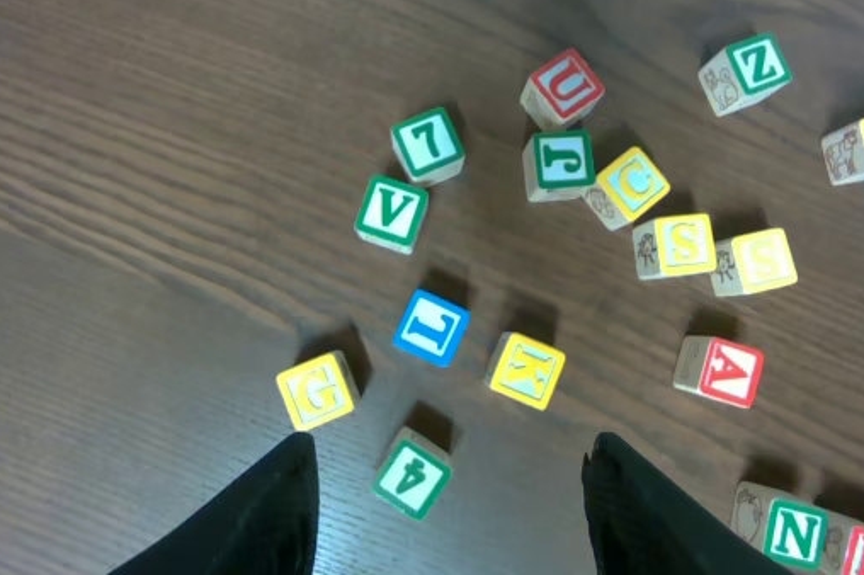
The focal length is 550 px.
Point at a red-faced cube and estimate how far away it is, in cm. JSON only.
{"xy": [718, 371], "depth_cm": 27.8}
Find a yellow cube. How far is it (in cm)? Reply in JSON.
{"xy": [317, 387], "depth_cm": 26.7}
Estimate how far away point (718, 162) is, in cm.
32.1
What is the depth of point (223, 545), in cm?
5.9
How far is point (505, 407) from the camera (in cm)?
30.1
